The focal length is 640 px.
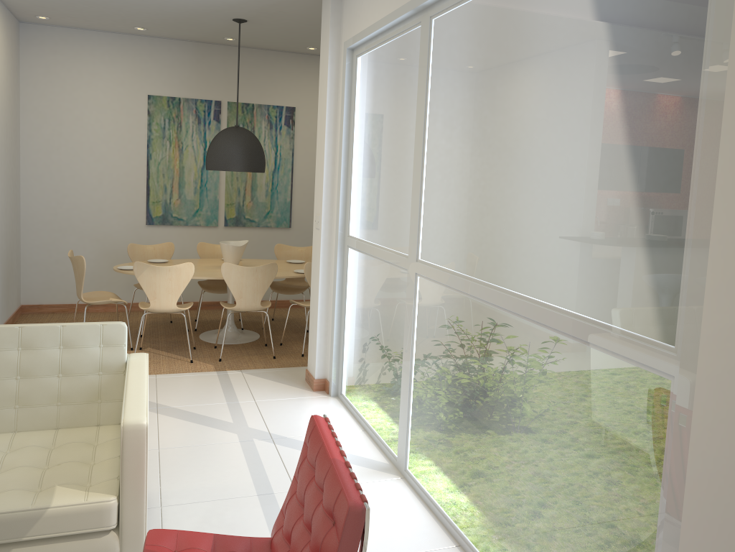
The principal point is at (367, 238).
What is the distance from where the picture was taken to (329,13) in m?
4.82

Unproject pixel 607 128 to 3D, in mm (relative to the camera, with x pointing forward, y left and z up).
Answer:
(2108, -797, 365)

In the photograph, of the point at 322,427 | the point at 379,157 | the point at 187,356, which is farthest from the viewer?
the point at 187,356

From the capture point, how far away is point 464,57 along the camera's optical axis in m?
3.08

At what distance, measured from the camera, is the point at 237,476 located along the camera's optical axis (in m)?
3.59

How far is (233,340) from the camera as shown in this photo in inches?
254

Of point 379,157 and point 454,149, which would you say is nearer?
point 454,149

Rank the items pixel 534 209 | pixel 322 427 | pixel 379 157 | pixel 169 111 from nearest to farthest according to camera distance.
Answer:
pixel 322 427 < pixel 534 209 < pixel 379 157 < pixel 169 111

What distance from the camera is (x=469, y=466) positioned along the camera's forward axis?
297cm

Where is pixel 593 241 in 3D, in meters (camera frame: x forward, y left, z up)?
(2.17, -0.77, -0.01)

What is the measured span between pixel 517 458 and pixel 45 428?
2183 mm

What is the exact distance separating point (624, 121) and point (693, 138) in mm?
290

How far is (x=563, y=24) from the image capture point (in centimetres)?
234

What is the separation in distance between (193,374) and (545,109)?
3.95 m

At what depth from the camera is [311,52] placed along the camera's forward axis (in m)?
7.77

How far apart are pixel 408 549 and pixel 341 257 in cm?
232

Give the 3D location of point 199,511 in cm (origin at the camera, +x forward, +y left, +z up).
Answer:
(321, 85, -138)

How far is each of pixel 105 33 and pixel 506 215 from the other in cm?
607

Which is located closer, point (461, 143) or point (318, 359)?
point (461, 143)

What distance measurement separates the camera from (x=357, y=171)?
15.1 ft

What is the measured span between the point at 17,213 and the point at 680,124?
6895 mm

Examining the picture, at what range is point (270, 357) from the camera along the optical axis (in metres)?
5.94

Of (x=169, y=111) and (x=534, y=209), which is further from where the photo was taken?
(x=169, y=111)
